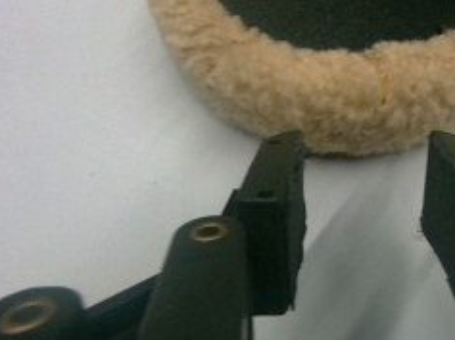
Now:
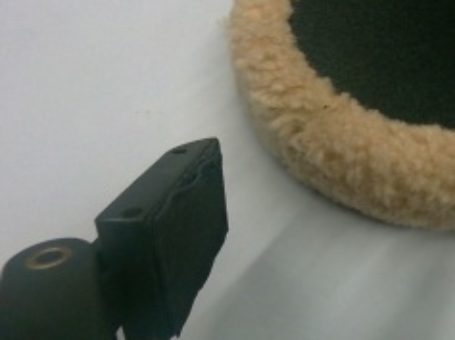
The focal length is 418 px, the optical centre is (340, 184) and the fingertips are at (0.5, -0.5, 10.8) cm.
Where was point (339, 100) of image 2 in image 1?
[248, 34]
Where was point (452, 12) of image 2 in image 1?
out of view
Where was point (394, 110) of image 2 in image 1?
[304, 40]
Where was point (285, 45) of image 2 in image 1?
out of view
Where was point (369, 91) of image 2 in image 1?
[281, 25]
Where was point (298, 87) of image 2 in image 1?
[207, 26]
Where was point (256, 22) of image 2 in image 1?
out of view
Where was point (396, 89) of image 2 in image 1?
[308, 21]
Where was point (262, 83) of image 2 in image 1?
[174, 27]
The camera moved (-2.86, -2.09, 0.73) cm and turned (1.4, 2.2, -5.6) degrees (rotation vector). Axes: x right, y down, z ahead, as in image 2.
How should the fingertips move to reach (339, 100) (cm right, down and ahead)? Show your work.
In image 1: (248, 34)
Lens distortion: small
Without the rotation = (248, 34) rotated by (-1.4, -2.2, 5.6) degrees = (247, 35)
Parallax in x = 247 − 339 = -92 px
Pixels from centre = 247 − 340 = -93 px
Depth = (focal length × move right − pixels from centre × move ahead) / parallax = (418 × (-2.86) − (-93) × 0.73) / (-92) = (-1195.48 − (-67.89)) / (-92) = -1127.59 / (-92) = 12.3 cm
Right of the camera = (x − centre x) × depth / focal length = (339 − 340) × 12.3 / 418 = 0.0 cm
Down from the camera = (y − centre y) × depth / focal length = (100 − 184) × 12.3 / 418 = -2.5 cm
Offset = (right, down, depth) − fingertips = (0.0, -2.5, 12.3) − (0.5, -0.5, 10.8) = (-0.5, -2.0, 1.5) cm
Between the fingers? no
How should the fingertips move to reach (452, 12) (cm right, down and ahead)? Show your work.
In image 1: out of view, so can't triangulate
Depth by eye ≈ 14.6 cm
Right of the camera = (x − centre x) × depth / focal length = (452 − 340) × 14.6 / 418 = 3.9 cm
Down from the camera = (y − centre y) × depth / focal length = (12 − 184) × 14.6 / 418 = -6.0 cm
Offset = (right, down, depth) − fingertips = (3.9, -6.0, 14.6) − (0.5, -0.5, 10.8) = (3.4, -5.5, 3.8) cm
Between the fingers? no
